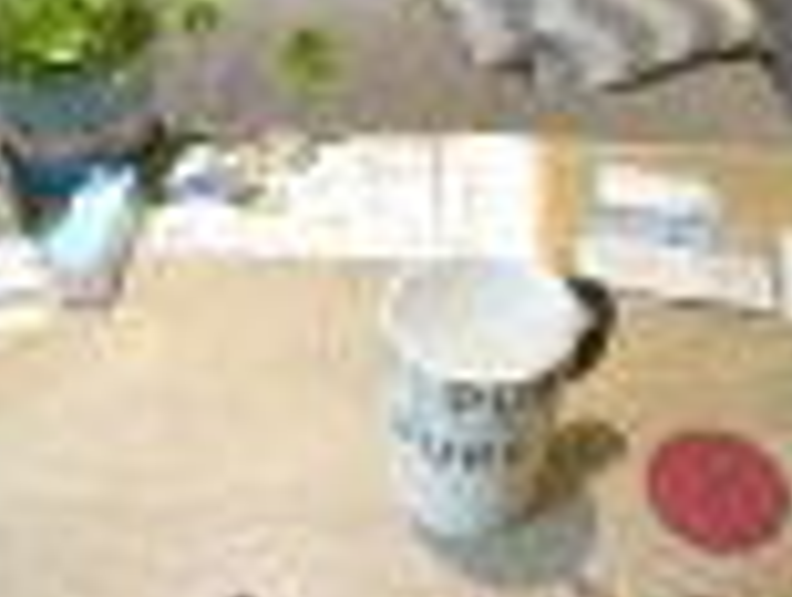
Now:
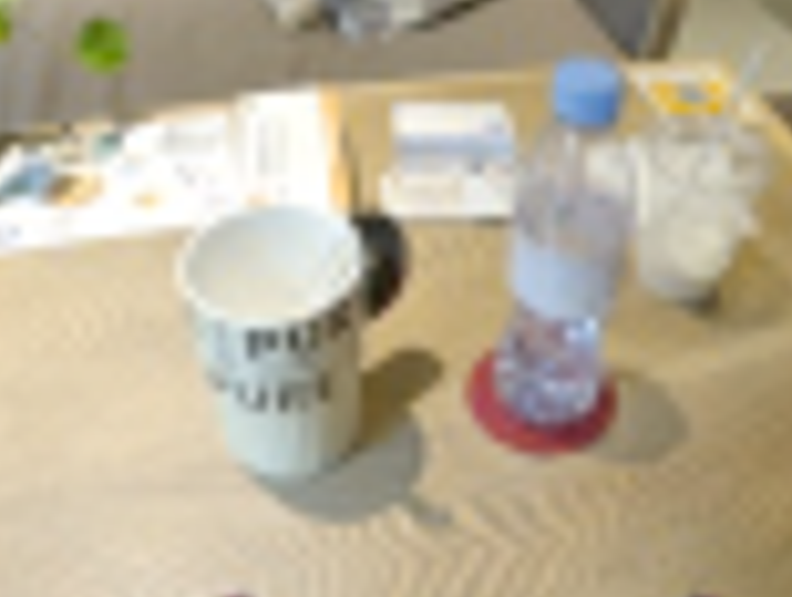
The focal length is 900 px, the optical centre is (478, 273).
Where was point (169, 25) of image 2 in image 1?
[365, 48]
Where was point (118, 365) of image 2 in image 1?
[287, 388]
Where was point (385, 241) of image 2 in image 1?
[597, 312]
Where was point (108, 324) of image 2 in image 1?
[281, 344]
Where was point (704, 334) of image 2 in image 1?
out of view
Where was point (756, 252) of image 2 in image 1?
out of view
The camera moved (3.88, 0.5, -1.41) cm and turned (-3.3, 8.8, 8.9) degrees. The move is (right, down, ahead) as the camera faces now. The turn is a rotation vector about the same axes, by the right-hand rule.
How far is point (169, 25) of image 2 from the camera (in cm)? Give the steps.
Match in image 1: (365, 48)
Lens distortion: too large to triangulate
Depth: about 132.3 cm
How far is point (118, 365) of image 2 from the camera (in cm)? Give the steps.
Match in image 1: (287, 388)
Lens distortion: too large to triangulate
Depth: about 53.4 cm
